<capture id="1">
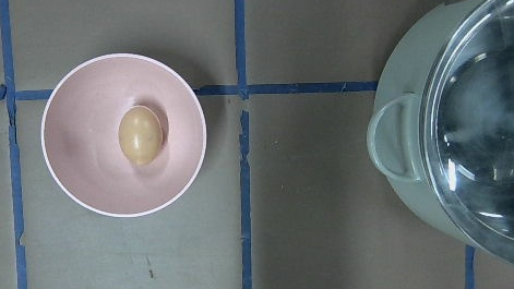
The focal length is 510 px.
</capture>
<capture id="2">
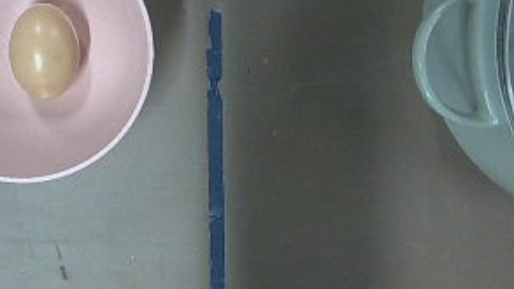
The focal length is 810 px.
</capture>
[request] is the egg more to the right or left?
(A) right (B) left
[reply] B
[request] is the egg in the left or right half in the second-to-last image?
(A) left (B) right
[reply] A
